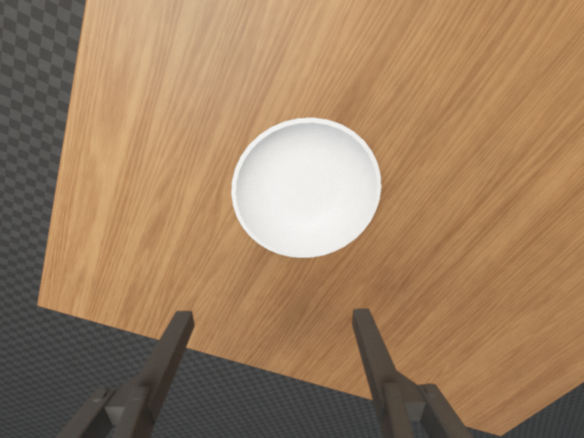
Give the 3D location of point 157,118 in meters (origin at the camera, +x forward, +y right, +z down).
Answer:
(0.227, -0.110, -0.083)

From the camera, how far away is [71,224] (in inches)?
10.49

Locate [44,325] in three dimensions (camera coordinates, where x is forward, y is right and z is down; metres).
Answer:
(1.125, -1.007, 0.432)

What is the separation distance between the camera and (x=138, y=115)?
0.738 feet

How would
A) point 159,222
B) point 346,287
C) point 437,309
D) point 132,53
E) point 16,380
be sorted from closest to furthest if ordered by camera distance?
1. point 132,53
2. point 159,222
3. point 346,287
4. point 437,309
5. point 16,380

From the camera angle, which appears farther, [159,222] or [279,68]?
[159,222]

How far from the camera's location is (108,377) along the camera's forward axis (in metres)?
1.293

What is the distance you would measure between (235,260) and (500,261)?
0.296 m

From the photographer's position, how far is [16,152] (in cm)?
81.1

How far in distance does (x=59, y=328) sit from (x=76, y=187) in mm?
1259

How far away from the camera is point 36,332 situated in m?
1.141

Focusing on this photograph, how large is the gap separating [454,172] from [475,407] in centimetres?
42.6

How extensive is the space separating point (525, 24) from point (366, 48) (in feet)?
0.395

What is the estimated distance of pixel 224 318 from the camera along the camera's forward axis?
333mm

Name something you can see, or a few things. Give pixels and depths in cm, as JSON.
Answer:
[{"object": "bowl", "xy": [306, 187], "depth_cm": 25.6}]

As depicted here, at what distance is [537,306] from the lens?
0.349 m

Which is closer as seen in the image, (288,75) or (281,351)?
(288,75)

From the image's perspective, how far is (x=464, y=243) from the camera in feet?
0.982
